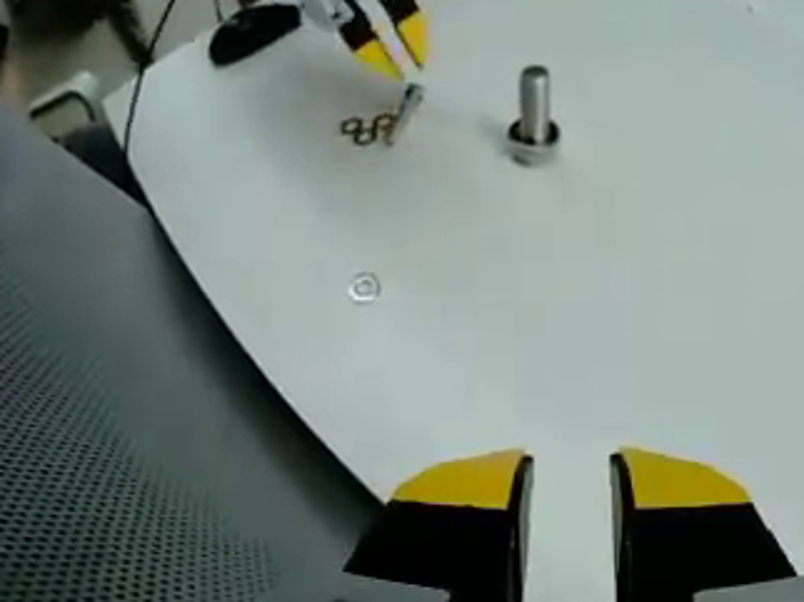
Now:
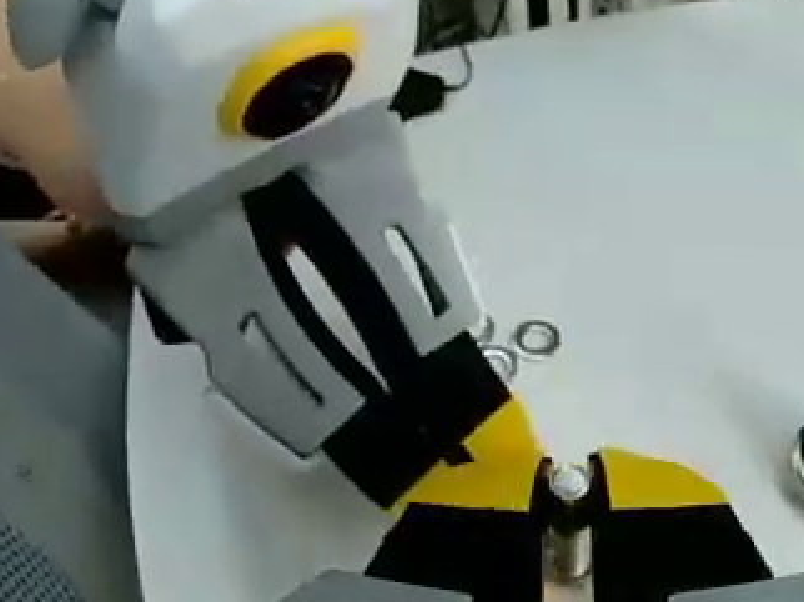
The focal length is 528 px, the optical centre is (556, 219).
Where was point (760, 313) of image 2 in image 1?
[496, 91]
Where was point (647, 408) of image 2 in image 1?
[442, 136]
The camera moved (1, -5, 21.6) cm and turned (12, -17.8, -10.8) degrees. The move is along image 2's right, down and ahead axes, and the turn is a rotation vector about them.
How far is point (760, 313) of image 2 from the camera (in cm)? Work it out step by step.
Same point in image 1: (496, 91)
Lens distortion: too large to triangulate
Depth: about 21.1 cm
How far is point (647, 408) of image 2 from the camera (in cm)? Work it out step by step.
Same point in image 1: (442, 136)
Lens distortion: too large to triangulate
Depth: about 17.7 cm
